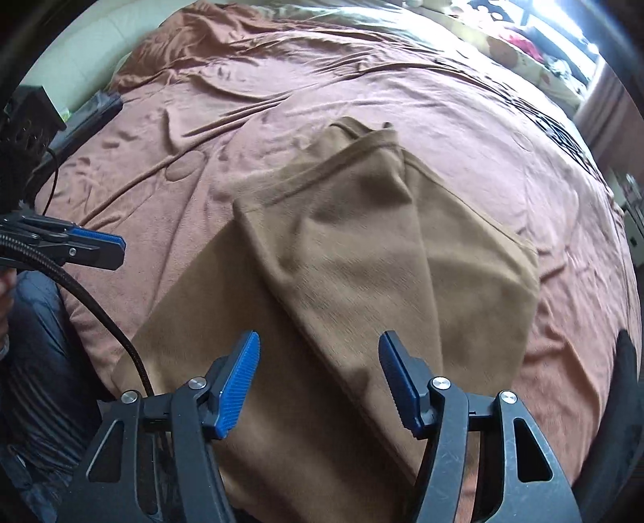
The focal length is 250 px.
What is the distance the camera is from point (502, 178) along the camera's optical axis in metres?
0.251

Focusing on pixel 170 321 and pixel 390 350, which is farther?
pixel 170 321

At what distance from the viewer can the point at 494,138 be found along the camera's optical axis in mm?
289

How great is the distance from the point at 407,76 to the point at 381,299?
469 mm

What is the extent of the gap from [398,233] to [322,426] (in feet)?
0.390

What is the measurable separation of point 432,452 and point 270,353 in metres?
0.100

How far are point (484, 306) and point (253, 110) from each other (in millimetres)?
332

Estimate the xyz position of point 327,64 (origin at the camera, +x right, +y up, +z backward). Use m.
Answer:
(0.016, 0.412, -0.374)

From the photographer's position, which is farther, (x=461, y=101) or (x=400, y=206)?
(x=461, y=101)

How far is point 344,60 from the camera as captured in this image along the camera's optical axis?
1.245 ft

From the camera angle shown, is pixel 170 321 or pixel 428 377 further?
pixel 170 321

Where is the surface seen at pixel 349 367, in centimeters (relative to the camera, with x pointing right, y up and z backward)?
(1.5, -4.5, -11.3)

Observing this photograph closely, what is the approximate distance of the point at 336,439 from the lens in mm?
110

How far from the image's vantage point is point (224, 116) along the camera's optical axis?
26.1 cm

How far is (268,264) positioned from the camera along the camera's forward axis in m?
0.136

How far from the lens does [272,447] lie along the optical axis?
10.7 centimetres

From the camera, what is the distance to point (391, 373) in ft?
0.295

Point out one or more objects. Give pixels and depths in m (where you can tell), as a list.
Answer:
- black box (32, 117)
- wrinkled salmon blanket (483, 121): 0.306 m
- brown garment (362, 250): 0.140 m
